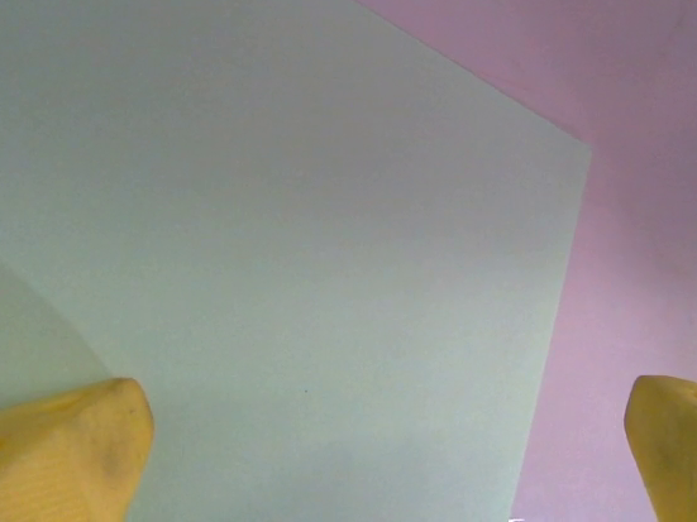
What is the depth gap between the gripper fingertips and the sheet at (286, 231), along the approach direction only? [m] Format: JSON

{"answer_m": 0.026}

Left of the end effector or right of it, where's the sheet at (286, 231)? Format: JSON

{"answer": "left"}

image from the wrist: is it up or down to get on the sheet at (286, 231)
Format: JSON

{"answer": "up"}

